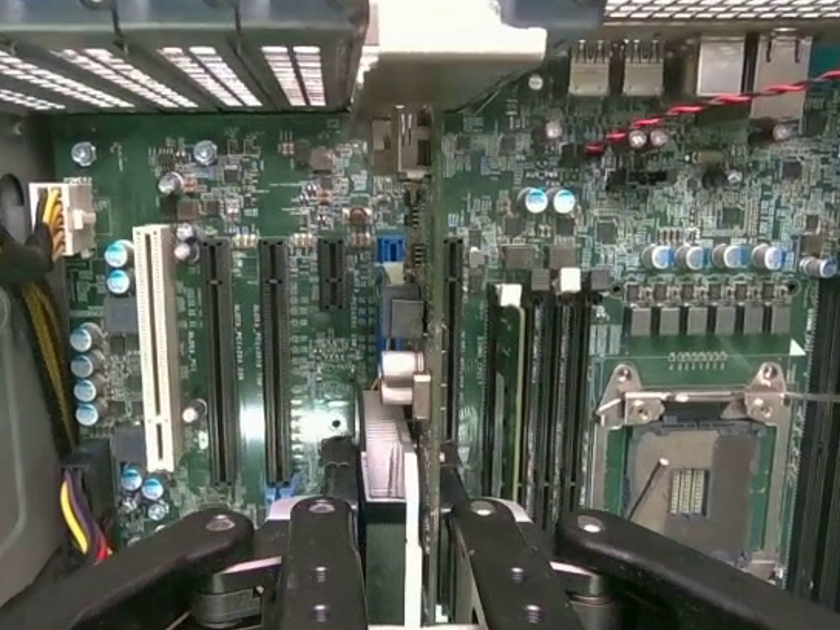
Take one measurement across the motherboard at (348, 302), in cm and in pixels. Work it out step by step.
Physical size ≈ 27.4 cm
Opposite edges: (68, 286), (813, 330)
Size in the image = √((813 − 68)² + (330 − 286)²) = 746 px
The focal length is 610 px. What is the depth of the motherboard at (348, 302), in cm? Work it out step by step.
Depth = focal length × physical size ÷ size in the image = 610 × 27.4 ÷ 746 = 22.4 cm
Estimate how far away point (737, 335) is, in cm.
22.5
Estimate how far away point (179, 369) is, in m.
0.218
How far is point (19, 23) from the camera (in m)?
0.101
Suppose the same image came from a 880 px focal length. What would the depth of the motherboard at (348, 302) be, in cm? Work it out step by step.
Depth = focal length × physical size ÷ size in the image = 880 × 27.4 ÷ 746 = 32.3 cm
